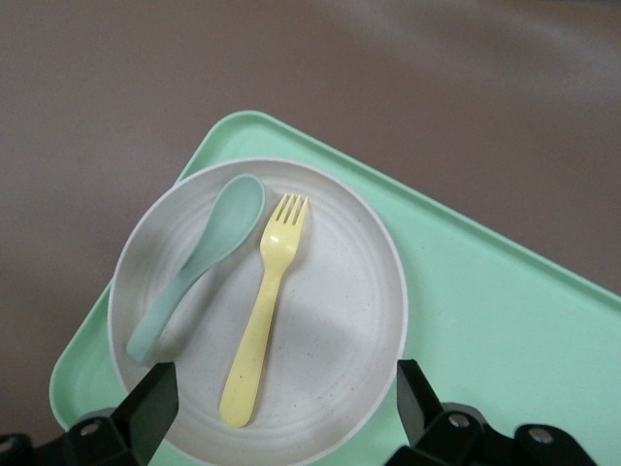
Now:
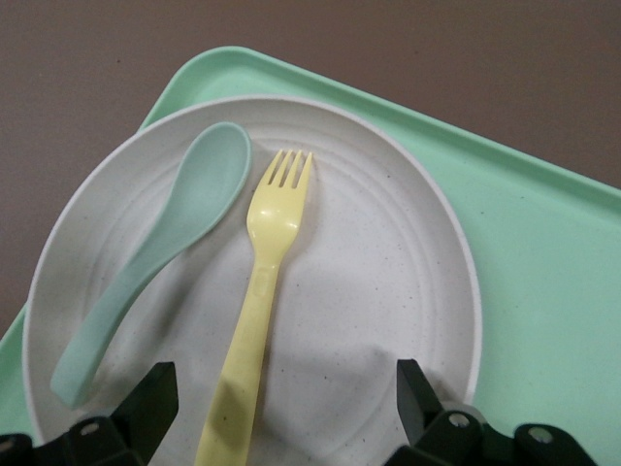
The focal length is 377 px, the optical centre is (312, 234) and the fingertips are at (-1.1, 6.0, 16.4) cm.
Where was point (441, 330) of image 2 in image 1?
[385, 327]
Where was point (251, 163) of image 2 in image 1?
[265, 203]
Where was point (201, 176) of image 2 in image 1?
[228, 210]
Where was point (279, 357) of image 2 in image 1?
[278, 339]
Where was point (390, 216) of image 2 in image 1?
[359, 247]
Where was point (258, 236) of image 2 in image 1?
[267, 255]
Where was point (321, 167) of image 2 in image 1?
[314, 208]
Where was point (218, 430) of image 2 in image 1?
[236, 383]
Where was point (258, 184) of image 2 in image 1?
[269, 219]
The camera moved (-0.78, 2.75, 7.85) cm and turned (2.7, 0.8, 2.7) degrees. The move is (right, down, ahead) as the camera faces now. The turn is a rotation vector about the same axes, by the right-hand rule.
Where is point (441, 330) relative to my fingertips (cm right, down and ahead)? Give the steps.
Match in image 1: (385, 327)
Lens distortion: small
With the camera's turn undone = (385, 327) rotated by (-2.7, -0.8, -2.7) degrees = (385, 342)
Shift in x = 385 - 441 = -56 px
Pixels from centre = 385 - 312 = 73 px
Depth = (focal length × move right - pixels from centre × move ahead) / shift = (377 × (-0.78) - 73 × 7.85) / (-56) = (-294.06 - 573.05) / (-56) = -867.11 / (-56) = 15.5 cm
Right of the camera = (x - centre x) × depth / focal length = (441 - 312) × 15.5 / 377 = 5.3 cm
Down from the camera = (y - centre y) × depth / focal length = (330 - 234) × 15.5 / 377 = 3.9 cm
From the fingertips = (right, down, depth) - fingertips = (5.3, 3.9, 15.5) - (-1.1, 6.0, 16.4) = (6.4, -2.1, -0.9) cm
Would the fingertips close on that exact spot? no
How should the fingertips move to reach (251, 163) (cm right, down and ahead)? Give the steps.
Match in image 1: (265, 203)
Lens distortion: small
With the camera's turn undone = (265, 203) rotated by (-2.7, -0.8, -2.7) degrees = (259, 223)
Shift in y = 223 - 163 = 60 px
Pixels from centre = 223 - 234 = -11 px
Depth = (focal length × move down - pixels from centre × move ahead) / shift = (377 × 2.75 - (-11) × 7.85) / 60 = (1036.75 - (-86.35)) / 60 = 1123.1 / 60 = 18.7 cm
Right of the camera = (x - centre x) × depth / focal length = (251 - 312) × 18.7 / 377 = -3.0 cm
Down from the camera = (y - centre y) × depth / focal length = (163 - 234) × 18.7 / 377 = -3.5 cm
From the fingertips = (right, down, depth) - fingertips = (-3.0, -3.5, 18.7) - (-1.1, 6.0, 16.4) = (-1.9, -9.5, 2.3) cm
Would the fingertips close on that exact spot? no
